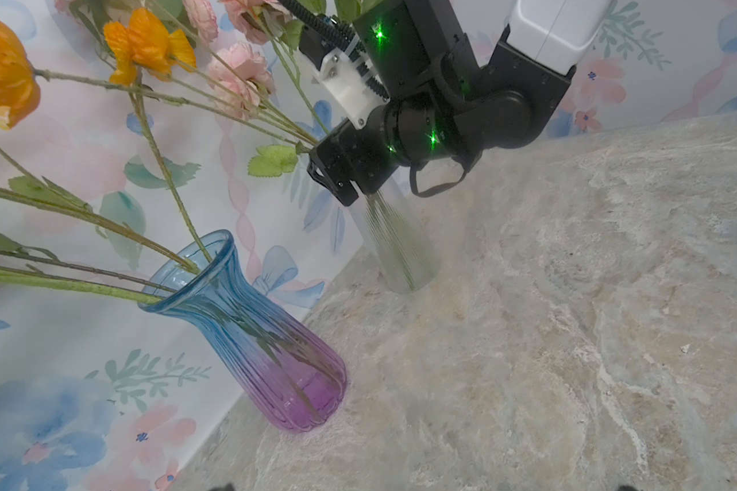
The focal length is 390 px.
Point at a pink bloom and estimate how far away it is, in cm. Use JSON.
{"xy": [198, 8], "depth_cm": 46.5}
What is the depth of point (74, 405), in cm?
46.0
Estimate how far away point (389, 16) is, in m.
0.266
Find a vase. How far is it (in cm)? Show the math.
Location: (290, 371)
Opposite edges: (175, 261), (338, 405)
Apparent size = √((338 - 175)² + (405 - 261)²) = 217 px
Real size ≈ 22.8 cm
Depth = focal length × real size / apparent size = 390 × 22.8 / 217 = 41.0 cm
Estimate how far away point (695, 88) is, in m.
0.581
